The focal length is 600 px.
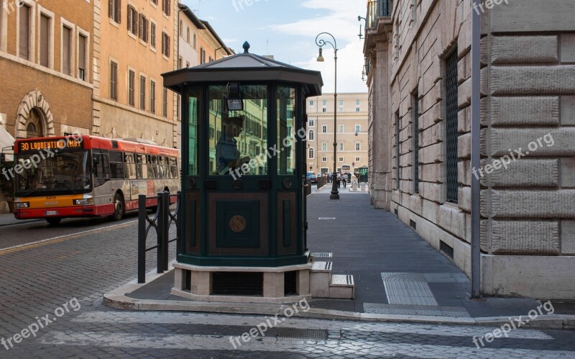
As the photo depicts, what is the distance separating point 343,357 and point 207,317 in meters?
2.04

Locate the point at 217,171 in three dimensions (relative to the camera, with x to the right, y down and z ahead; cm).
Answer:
(-88, -10, 755)

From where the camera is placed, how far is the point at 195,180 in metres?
7.62

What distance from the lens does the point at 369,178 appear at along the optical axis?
1516 inches

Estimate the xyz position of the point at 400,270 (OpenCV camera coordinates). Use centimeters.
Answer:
(182, 146, 965)

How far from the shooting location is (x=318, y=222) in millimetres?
19031

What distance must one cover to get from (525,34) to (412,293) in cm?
372

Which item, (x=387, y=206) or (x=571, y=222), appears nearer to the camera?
(x=571, y=222)

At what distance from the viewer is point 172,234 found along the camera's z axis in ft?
52.7

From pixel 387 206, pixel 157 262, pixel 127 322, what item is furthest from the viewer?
pixel 387 206

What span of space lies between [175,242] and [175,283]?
21.9ft

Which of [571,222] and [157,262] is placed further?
[157,262]

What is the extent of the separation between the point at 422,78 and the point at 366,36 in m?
15.6

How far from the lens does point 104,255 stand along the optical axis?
473 inches

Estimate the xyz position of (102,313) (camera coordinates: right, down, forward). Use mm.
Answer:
(-2162, 1562, 7000)

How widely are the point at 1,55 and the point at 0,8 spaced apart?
72.7 inches

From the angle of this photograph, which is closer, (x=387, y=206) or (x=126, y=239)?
(x=126, y=239)

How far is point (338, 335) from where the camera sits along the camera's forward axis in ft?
19.9

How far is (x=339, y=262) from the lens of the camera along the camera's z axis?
10547mm

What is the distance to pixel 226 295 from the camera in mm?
7426

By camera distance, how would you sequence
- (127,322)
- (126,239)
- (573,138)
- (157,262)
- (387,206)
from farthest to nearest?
(387,206)
(126,239)
(157,262)
(573,138)
(127,322)

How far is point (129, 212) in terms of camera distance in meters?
23.4

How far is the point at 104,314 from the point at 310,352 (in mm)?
2773
